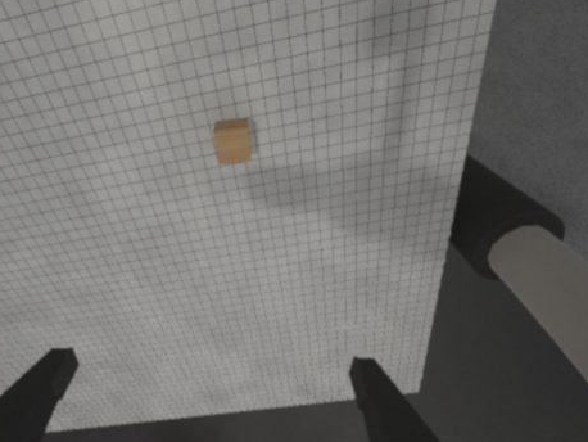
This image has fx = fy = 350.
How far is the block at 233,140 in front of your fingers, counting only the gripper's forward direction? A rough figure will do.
21 cm
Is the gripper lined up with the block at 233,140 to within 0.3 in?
no
